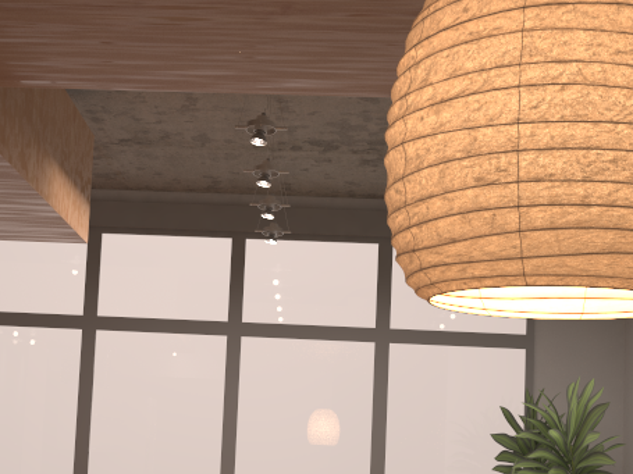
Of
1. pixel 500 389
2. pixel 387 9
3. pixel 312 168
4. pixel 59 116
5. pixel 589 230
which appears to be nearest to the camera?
pixel 589 230

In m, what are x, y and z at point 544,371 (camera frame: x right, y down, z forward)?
(1.54, 0.92, 8.48)

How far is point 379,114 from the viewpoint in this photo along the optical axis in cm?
661

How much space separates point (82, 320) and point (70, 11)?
523 centimetres

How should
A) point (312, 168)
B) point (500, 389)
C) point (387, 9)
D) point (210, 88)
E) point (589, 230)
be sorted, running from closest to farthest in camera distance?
point (589, 230) < point (387, 9) < point (210, 88) < point (312, 168) < point (500, 389)

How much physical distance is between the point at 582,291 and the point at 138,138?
5792 mm

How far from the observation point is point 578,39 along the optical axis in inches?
52.5

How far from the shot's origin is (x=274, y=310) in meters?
8.53

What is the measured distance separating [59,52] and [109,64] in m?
0.18

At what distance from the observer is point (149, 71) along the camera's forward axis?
4014mm

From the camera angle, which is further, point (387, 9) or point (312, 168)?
point (312, 168)

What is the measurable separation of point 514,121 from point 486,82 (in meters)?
0.06

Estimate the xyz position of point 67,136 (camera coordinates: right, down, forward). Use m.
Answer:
(-1.16, -0.47, 5.69)

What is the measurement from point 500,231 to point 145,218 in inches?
291

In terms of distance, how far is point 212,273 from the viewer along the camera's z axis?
28.1 feet

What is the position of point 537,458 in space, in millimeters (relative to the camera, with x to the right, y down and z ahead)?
(1380, 1391, 7788)

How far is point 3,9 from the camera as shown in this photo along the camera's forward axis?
3478 mm

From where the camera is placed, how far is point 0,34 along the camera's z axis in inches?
145

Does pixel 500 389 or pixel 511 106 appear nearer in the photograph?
pixel 511 106

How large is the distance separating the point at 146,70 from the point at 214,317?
15.3 feet

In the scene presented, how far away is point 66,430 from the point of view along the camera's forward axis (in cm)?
836

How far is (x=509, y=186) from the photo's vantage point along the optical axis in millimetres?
1322
